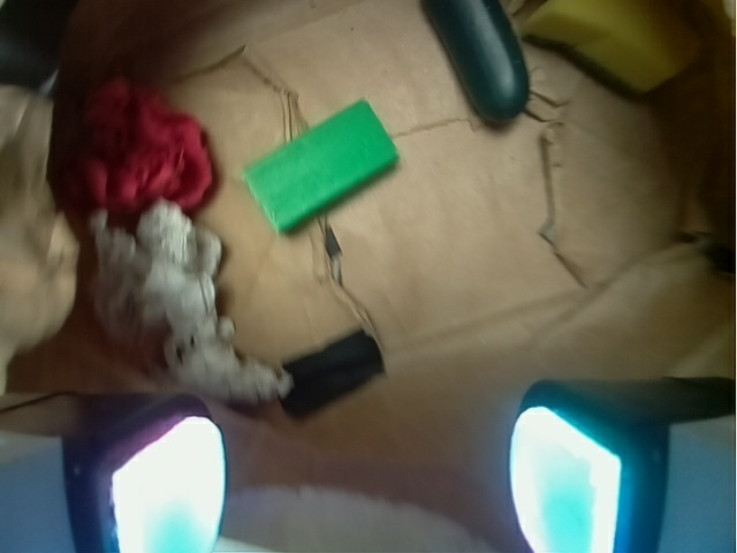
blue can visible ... N
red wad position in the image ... 145,150
